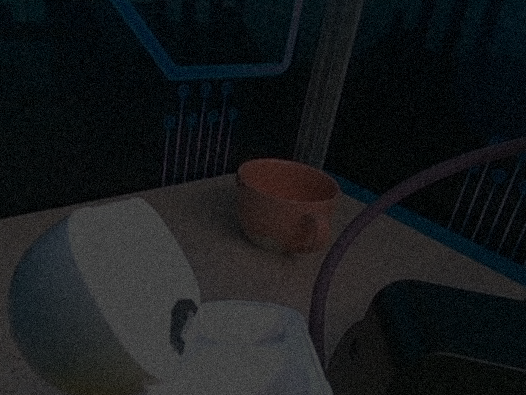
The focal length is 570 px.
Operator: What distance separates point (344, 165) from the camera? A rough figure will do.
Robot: I'd say 923 mm.
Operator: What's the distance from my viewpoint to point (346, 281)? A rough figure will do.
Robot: 615 mm.
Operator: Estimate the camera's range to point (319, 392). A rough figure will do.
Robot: Looks like 66 mm.
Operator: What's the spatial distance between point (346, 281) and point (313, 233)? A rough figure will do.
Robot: About 70 mm apart.
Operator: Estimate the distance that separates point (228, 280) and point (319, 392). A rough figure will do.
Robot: Somewhere around 515 mm.
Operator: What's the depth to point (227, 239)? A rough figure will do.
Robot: Roughly 654 mm from the viewpoint.
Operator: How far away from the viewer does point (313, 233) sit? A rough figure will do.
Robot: Close to 591 mm.
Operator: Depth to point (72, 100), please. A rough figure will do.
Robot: Roughly 619 mm from the viewpoint.
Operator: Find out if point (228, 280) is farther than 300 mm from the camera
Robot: Yes
